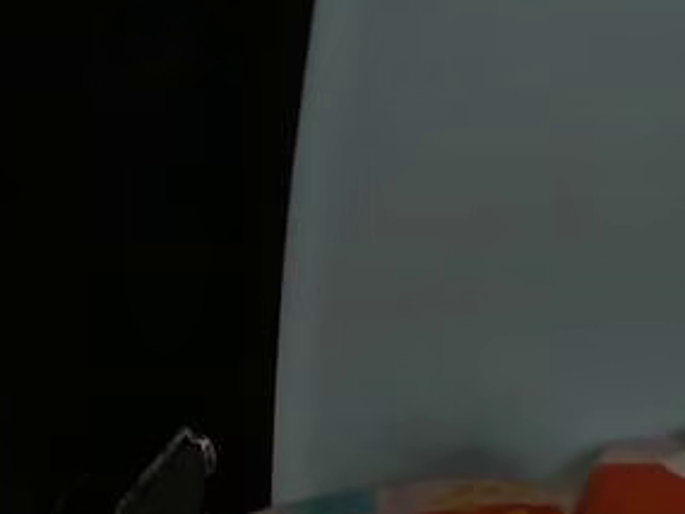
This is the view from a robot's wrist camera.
From where the picture was taken, the point at (x=654, y=469) is about thirty-seven centimetres away.
The point at (x=549, y=114) lies at roughly thirty-nine centimetres from the camera.
The distance between the lens and the point at (x=635, y=447) is thirty-nine centimetres.
The distance of the point at (x=368, y=6) from the point at (x=325, y=195) is about eight centimetres.
The estimated depth of the point at (x=645, y=272) from the camera is forty-one centimetres.
The depth of the point at (x=404, y=104) is thirty-nine centimetres.
Relative to the camera, the point at (x=325, y=195) sits at a depth of forty-one centimetres.
